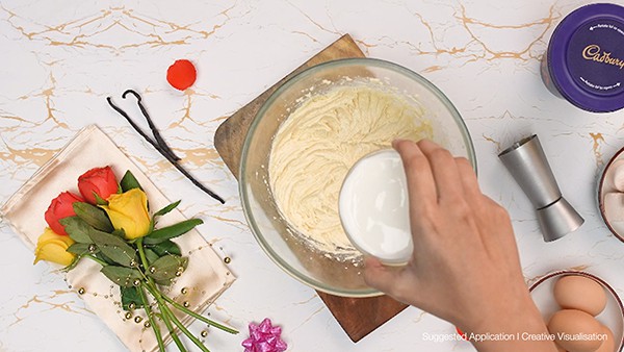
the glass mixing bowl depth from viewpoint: 0.96 m
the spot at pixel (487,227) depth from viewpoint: 0.76 m
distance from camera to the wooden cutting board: 1.00 m
